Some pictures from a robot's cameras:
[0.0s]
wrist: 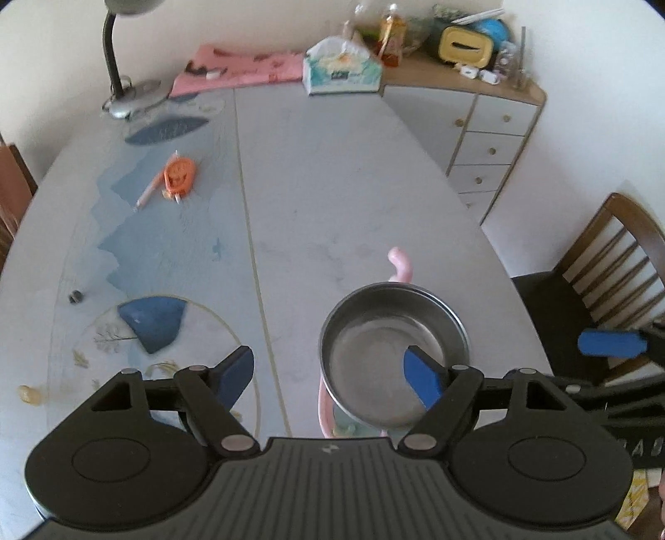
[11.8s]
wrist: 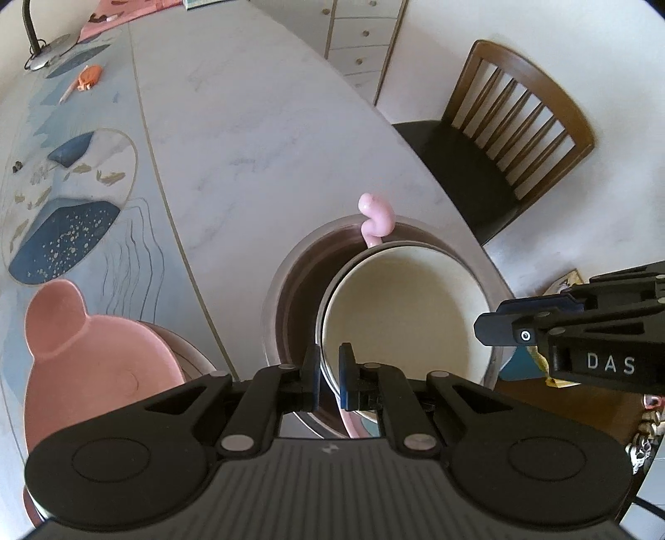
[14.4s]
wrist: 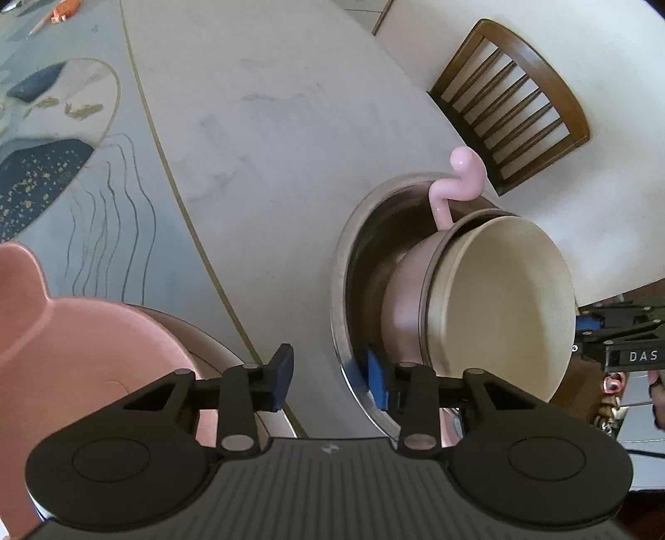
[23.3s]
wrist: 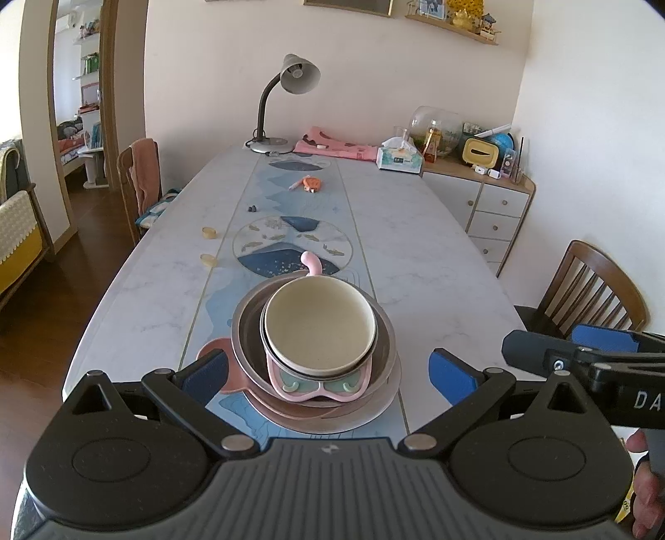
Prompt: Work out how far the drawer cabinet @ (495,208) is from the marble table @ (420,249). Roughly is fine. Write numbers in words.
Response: Eighty-five centimetres

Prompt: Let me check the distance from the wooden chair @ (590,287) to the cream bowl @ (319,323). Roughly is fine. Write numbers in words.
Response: One hundred fourteen centimetres

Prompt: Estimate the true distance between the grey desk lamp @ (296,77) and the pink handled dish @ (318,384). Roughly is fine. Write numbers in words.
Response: One hundred five centimetres

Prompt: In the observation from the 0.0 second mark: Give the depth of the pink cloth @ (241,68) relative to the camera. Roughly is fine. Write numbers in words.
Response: Sixty-eight centimetres

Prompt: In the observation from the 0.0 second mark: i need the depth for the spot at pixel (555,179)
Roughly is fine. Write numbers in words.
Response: Eighty-one centimetres

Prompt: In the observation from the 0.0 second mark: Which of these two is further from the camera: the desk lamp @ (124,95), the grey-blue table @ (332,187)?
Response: The desk lamp

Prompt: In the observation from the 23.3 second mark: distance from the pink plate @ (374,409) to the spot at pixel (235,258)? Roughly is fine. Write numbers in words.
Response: Thirty-nine centimetres

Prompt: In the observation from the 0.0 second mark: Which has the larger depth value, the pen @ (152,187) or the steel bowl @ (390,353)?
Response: The pen

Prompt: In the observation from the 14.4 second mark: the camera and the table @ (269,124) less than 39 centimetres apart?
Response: Yep

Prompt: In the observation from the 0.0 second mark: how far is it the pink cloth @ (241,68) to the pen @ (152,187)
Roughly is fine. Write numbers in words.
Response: Fifty centimetres

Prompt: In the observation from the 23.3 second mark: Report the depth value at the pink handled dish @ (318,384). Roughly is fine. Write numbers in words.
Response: Twenty-nine centimetres

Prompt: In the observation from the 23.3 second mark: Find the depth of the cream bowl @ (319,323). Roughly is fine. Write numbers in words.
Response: Thirty-three centimetres

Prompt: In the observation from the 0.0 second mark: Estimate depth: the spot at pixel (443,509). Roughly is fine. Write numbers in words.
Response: Four centimetres

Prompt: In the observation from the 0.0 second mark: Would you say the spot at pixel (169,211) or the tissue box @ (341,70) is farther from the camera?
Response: The tissue box @ (341,70)

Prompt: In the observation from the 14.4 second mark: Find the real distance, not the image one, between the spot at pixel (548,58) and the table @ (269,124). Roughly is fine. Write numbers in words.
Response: Eighty-nine centimetres

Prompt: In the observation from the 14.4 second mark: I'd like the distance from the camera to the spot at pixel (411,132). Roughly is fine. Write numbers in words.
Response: Twenty-nine centimetres

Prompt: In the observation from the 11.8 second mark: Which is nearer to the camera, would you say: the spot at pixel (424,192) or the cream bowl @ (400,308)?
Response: The cream bowl @ (400,308)

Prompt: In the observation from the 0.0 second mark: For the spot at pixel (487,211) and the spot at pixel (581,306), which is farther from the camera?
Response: The spot at pixel (487,211)

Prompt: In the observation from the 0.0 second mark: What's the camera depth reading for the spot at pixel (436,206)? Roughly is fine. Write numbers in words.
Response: Forty-three centimetres

